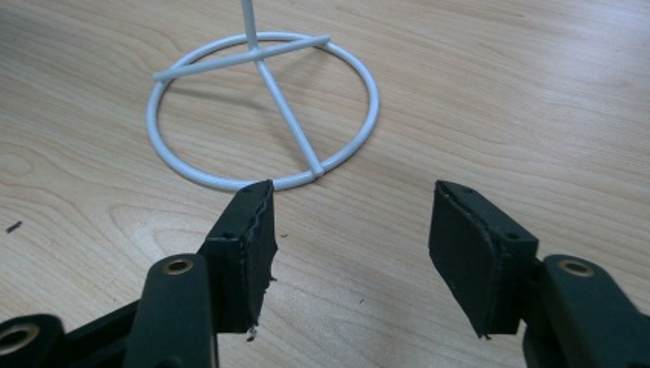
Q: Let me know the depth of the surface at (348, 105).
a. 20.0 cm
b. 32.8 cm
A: a
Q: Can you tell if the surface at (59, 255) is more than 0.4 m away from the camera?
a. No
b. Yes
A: a
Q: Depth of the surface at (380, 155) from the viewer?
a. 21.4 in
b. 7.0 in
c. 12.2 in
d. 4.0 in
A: b
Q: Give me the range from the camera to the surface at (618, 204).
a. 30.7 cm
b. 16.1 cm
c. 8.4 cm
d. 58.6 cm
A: b
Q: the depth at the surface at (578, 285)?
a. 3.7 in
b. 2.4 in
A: b
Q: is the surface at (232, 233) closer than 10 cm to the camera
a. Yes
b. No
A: a
